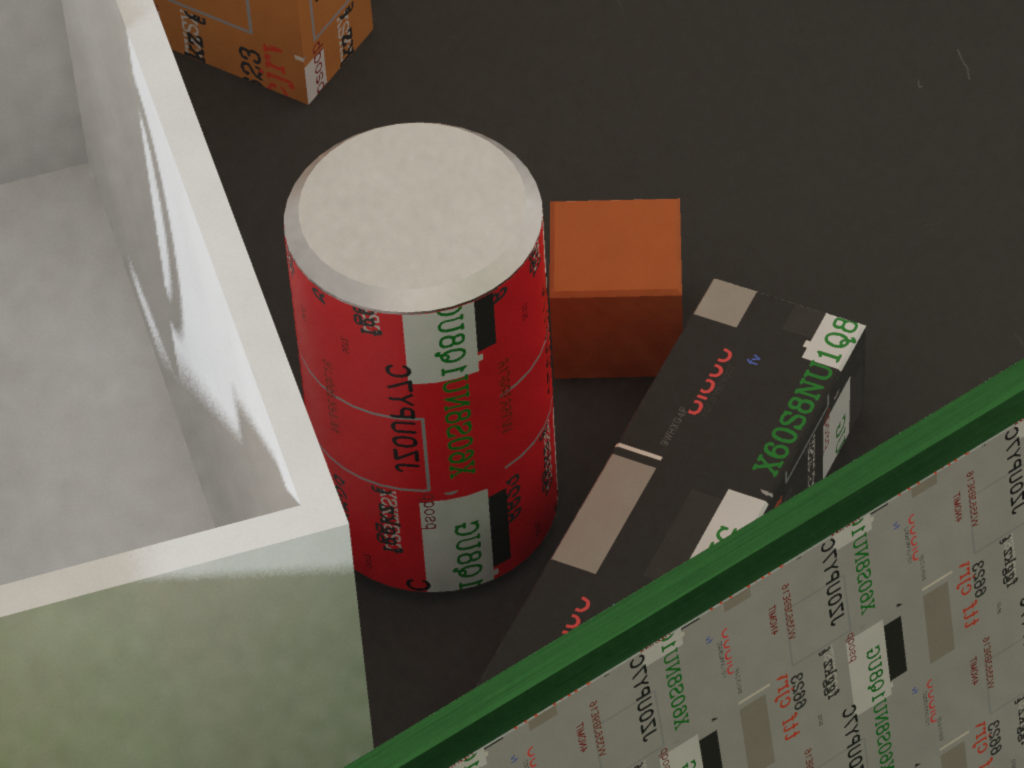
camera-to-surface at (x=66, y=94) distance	1.285 metres.
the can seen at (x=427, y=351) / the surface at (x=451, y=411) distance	0.025 metres.
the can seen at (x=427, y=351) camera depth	1.122 metres.
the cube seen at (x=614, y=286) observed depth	1.223 metres.
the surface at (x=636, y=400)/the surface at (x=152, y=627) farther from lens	The surface at (x=636, y=400).
